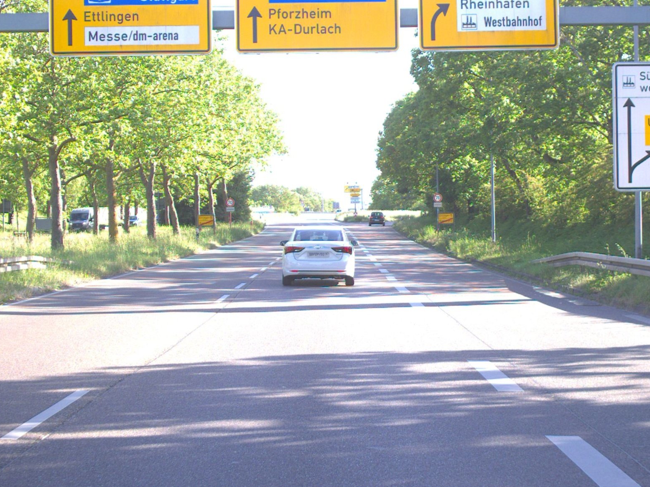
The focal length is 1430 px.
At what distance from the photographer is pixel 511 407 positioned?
12.3m

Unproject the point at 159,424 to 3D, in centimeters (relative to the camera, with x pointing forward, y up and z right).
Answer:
(1109, -139, -128)

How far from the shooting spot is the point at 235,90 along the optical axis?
64.9 meters

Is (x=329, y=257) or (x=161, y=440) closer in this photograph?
(x=161, y=440)

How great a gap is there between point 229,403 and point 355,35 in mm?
19136

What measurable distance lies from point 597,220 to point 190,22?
27.5 m

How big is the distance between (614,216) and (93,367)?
3761 centimetres

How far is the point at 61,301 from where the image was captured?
27976 mm

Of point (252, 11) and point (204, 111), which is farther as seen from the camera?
point (204, 111)

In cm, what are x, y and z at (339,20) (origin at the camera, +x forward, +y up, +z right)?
(3057, 474, 30)

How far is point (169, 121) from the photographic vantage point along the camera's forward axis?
61.1 meters

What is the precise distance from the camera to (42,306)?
26112 mm

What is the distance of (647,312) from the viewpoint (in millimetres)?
25426

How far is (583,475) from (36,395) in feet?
18.8

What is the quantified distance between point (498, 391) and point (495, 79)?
153 ft

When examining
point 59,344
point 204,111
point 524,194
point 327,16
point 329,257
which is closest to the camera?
point 59,344

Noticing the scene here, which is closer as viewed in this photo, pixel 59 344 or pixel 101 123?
pixel 59 344

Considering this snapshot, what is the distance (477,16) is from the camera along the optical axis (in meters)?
30.5

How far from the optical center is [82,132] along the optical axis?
2035 inches

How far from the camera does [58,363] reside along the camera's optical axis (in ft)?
51.7

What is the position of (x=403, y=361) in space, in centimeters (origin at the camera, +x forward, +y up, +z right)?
(1650, -135, 90)

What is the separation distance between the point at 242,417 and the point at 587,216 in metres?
46.2

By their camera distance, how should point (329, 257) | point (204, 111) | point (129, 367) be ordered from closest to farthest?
1. point (129, 367)
2. point (329, 257)
3. point (204, 111)
